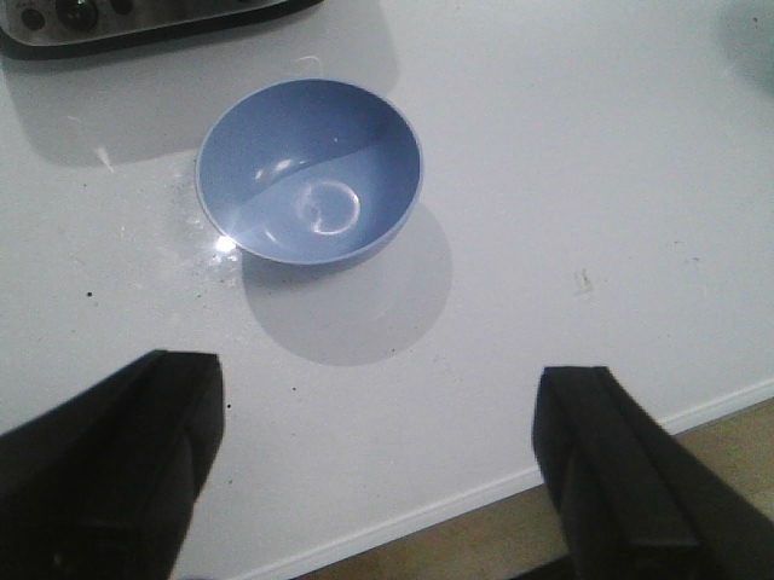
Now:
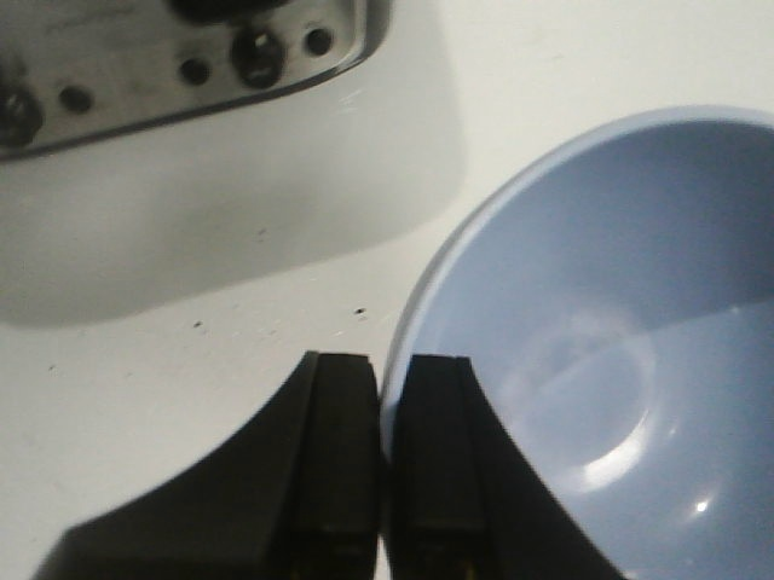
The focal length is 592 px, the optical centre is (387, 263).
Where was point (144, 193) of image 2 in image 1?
[162, 87]
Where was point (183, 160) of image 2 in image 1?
[191, 67]
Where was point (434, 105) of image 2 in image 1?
[374, 36]
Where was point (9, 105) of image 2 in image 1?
[78, 1]
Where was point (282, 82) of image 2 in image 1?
[262, 3]
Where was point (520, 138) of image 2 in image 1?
[437, 55]
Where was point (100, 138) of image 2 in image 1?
[135, 56]
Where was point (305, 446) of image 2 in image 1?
on the gripper
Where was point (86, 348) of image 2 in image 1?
[107, 179]
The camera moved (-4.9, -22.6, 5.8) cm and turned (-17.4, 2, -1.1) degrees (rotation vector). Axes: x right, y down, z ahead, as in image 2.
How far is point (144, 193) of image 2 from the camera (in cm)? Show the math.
Same point in image 1: (162, 87)
Lens distortion: small
With the camera's turn undone = (162, 87) rotated by (17.4, -2, 1.1) degrees = (106, -146)
Shift in y = -146 - 193 = -339 px
Pixels from centre = -146 - 263 = -409 px
Depth = (focal length × move down - pixels from centre × move ahead) / shift = (592 × (-22.6) - (-409) × 5.8) / (-339) = (-13379.2 - (-2372.2)) / (-339) = -11007 / (-339) = 32.5 cm
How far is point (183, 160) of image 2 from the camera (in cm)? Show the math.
Same point in image 1: (191, 67)
Lens distortion: small
With the camera's turn undone = (191, 67) rotated by (17.4, -2, 1.1) degrees = (138, -172)
Shift in y = -172 - 160 = -332 px
Pixels from centre = -172 - 263 = -435 px
Depth = (focal length × move down - pixels from centre × move ahead) / shift = (592 × (-22.6) - (-435) × 5.8) / (-332) = (-13379.2 - (-2523)) / (-332) = -10856.2 / (-332) = 32.7 cm
